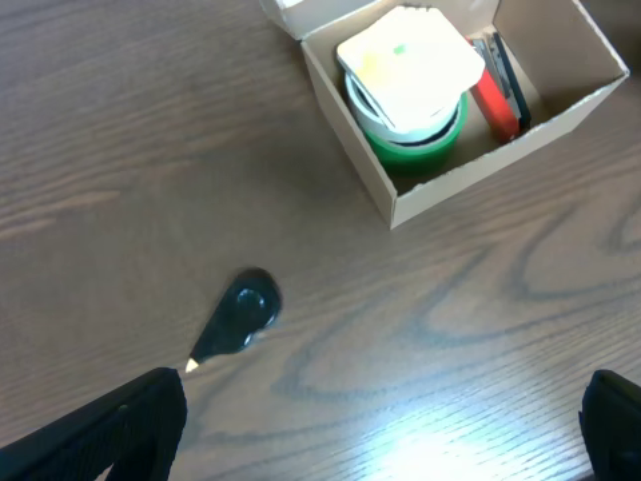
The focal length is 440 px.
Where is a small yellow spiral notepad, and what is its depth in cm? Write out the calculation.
Position in the image: (413, 64)
Opposite edges: (366, 96), (456, 29)
Size in pixels = √((456 - 366)² + (96 - 29)²) = 112 px
True size ≈ 8.1 cm
Distance = focal length · true size / size in pixels = 440 · 8.1 / 112 = 31.8 cm
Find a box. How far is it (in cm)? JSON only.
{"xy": [570, 68], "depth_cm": 34.7}
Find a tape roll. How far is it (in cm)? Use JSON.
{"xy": [369, 120], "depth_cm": 31.3}
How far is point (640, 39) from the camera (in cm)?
41.3
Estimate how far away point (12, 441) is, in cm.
34.9
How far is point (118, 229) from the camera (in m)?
0.381
